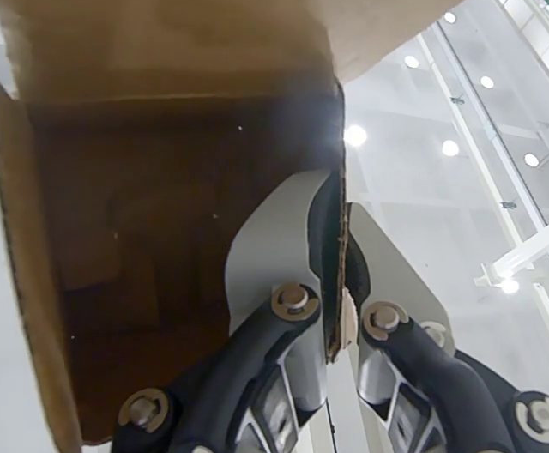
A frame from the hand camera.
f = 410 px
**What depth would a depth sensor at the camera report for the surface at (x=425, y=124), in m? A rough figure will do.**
5.3 m.

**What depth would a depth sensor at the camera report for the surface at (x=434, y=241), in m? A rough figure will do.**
4.6 m.

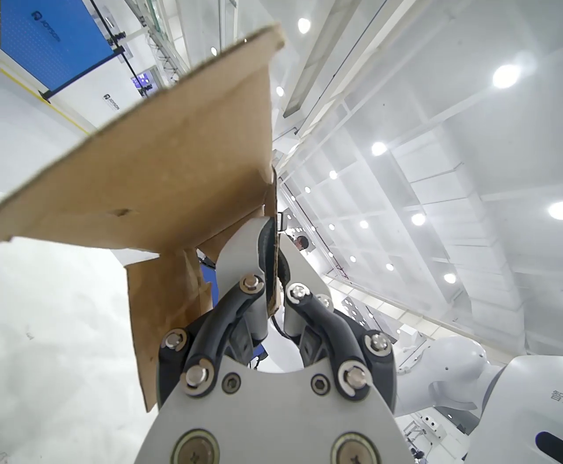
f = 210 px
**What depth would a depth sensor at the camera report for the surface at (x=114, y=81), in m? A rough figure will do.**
2.8 m.

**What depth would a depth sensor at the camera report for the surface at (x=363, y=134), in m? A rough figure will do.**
3.6 m.

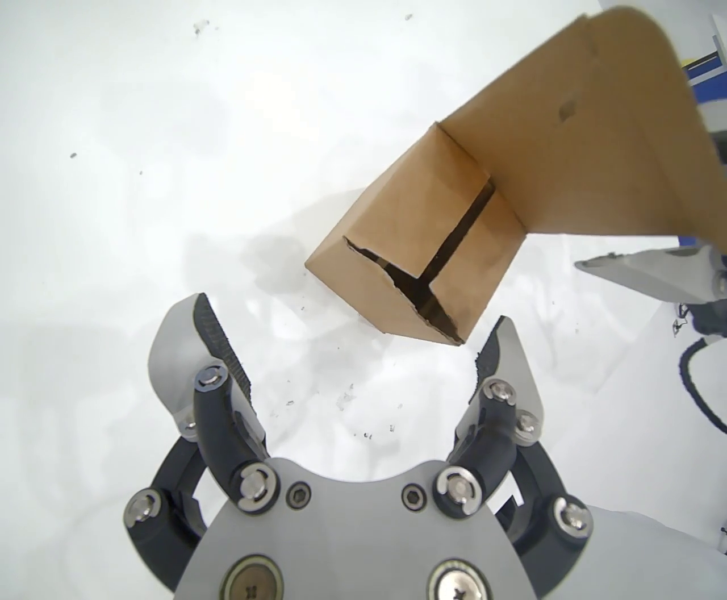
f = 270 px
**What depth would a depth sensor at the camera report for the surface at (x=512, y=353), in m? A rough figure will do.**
0.1 m.

